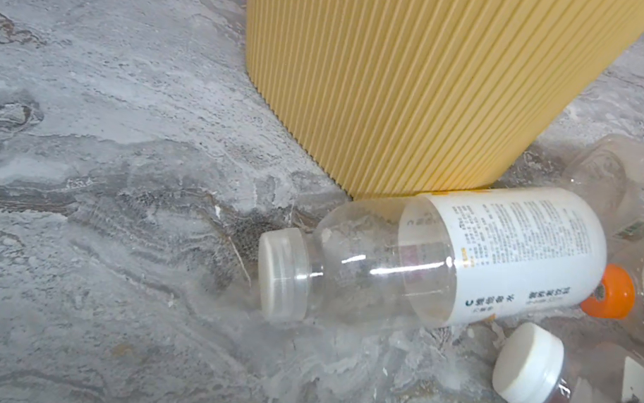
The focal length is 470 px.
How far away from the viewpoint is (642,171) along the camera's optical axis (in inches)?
11.10

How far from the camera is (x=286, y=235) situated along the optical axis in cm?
22.4

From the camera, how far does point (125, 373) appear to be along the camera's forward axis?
0.754 feet

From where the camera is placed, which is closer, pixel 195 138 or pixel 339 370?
pixel 339 370

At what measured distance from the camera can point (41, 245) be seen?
25.0 cm

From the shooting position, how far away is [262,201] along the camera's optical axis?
287 millimetres

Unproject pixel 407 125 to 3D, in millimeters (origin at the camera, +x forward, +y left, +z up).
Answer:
(228, -43, 35)

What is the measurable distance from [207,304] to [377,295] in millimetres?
85

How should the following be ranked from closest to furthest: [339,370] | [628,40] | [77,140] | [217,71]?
[628,40] → [339,370] → [77,140] → [217,71]

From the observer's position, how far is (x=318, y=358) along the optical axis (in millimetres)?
249

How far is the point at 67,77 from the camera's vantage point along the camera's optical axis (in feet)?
0.993

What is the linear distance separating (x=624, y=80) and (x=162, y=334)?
46.7 cm

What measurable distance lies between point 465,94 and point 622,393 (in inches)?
6.37

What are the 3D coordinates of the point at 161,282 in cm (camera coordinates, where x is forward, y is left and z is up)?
(25.2, 7.8, -3.7)

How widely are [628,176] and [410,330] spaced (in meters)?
0.169

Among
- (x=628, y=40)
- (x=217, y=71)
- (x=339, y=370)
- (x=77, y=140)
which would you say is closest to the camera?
(x=628, y=40)

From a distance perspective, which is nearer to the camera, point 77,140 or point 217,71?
point 77,140

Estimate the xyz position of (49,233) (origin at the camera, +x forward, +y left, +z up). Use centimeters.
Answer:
(25.4, 13.2, -1.3)

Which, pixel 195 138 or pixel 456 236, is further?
pixel 195 138

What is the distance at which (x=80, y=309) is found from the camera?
0.240 m

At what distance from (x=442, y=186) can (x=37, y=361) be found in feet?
0.673

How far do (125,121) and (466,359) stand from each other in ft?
0.774

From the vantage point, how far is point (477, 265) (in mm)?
222
